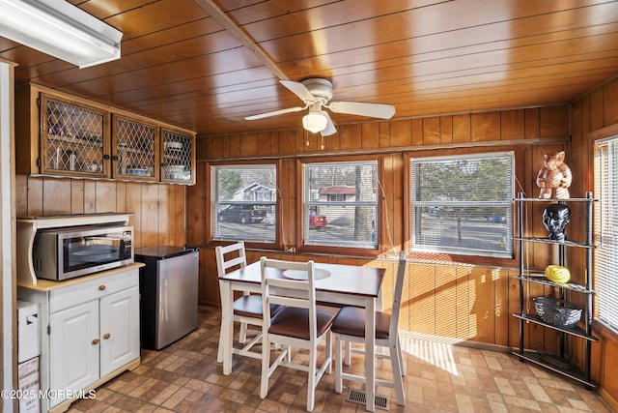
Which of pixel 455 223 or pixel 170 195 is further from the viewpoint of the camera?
pixel 170 195

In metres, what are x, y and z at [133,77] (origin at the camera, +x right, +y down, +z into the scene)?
(-1.24, -0.91, 2.18)

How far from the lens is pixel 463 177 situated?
314cm

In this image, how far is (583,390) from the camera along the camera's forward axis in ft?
7.82

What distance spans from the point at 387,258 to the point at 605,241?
1761 mm

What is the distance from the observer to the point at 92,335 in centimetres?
234

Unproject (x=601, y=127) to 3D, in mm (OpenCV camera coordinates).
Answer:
(2225, -603, 2348)

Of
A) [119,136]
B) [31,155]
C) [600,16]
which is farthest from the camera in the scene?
[119,136]

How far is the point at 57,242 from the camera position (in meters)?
2.16

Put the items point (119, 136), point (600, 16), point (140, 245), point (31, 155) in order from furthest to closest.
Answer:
point (140, 245) → point (119, 136) → point (31, 155) → point (600, 16)

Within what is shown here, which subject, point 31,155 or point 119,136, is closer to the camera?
point 31,155

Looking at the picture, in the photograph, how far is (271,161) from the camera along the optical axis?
12.7 feet

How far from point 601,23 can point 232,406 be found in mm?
3146

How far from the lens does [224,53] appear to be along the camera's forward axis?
180 centimetres

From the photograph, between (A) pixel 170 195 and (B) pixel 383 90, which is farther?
(A) pixel 170 195

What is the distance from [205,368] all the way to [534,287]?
122 inches

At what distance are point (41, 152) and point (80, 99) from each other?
0.59 meters

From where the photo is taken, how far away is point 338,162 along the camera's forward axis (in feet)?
11.7

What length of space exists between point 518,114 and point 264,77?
2419 mm

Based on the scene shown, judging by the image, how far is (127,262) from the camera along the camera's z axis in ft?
8.84

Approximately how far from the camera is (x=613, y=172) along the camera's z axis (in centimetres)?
231

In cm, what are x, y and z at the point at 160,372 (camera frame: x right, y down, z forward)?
(-126, 141, 262)

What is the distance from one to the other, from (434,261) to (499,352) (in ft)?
3.37
